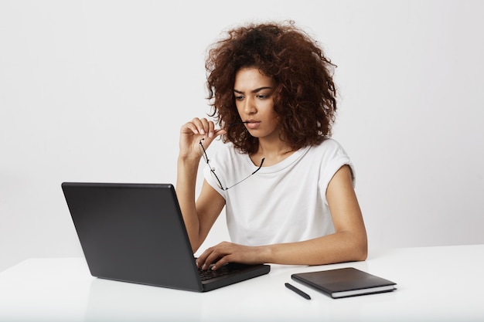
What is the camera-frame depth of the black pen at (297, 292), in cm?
127.3
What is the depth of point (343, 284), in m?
1.294
